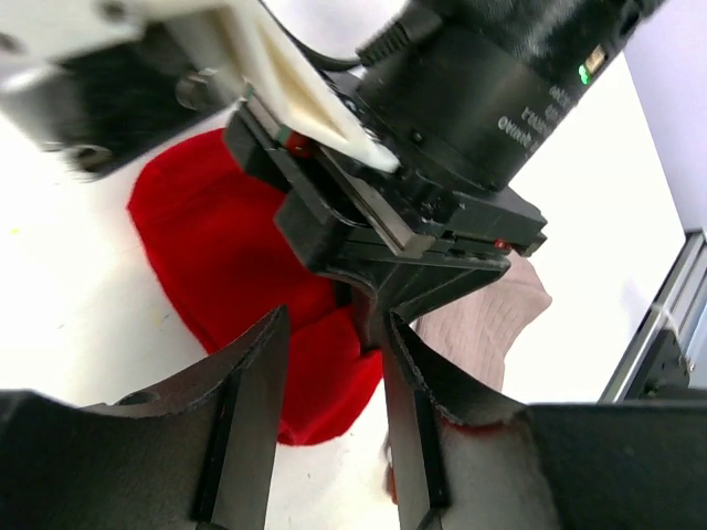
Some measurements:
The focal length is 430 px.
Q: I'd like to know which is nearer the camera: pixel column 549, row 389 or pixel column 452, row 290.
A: pixel column 452, row 290
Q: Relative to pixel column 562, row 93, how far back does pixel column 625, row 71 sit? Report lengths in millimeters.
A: 365
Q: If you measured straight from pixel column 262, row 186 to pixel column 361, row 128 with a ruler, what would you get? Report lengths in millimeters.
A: 118
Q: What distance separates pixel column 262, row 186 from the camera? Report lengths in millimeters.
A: 202
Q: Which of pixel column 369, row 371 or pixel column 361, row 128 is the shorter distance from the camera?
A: pixel column 361, row 128
